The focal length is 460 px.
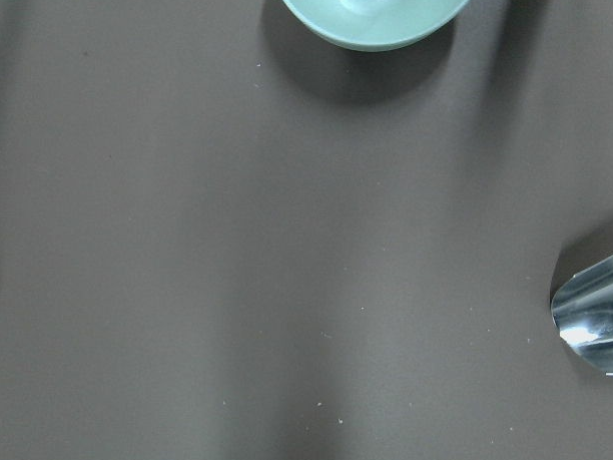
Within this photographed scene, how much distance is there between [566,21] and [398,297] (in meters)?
0.22

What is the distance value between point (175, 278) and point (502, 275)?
233 mm

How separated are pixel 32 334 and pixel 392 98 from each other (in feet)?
1.06

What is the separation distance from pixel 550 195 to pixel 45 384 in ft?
1.30

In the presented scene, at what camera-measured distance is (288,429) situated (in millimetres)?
339

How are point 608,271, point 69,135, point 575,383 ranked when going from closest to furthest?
point 608,271
point 575,383
point 69,135

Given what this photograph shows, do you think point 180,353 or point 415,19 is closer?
point 415,19

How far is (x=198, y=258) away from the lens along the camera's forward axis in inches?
13.46

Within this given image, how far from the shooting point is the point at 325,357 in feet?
1.10

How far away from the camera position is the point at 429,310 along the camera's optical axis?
32.5 centimetres

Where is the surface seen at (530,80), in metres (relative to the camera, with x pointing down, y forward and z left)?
(-0.101, 0.313, -0.152)

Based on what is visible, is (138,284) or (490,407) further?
(138,284)

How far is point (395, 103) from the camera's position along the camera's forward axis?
323 mm

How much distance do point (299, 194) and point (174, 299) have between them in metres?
0.12

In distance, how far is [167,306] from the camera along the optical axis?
345mm

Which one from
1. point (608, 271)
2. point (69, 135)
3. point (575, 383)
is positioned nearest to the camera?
point (608, 271)

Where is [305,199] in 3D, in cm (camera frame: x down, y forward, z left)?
(-2.2, 33.2, 0.0)

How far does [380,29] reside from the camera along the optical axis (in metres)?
0.31

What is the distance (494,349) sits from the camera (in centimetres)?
32.2

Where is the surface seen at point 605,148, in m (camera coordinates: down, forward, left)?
(-0.054, 0.309, -0.200)

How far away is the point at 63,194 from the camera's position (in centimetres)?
35.1

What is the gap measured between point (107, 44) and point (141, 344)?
0.23 metres
